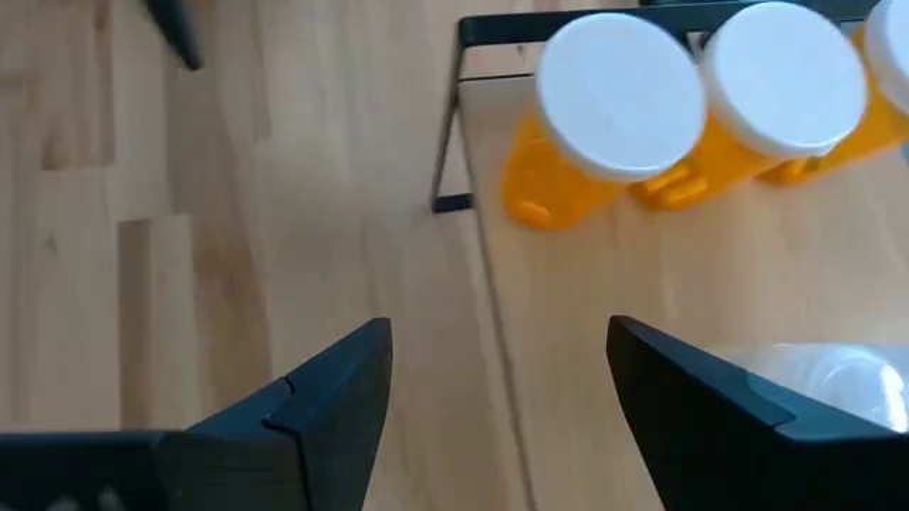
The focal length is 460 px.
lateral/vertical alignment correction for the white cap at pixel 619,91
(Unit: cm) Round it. right 3, then up 5
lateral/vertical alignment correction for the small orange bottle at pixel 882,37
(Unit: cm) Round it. right 11, then up 7
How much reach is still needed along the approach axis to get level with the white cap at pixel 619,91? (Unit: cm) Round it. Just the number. 3
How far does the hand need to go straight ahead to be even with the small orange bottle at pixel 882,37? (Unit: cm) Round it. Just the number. 5
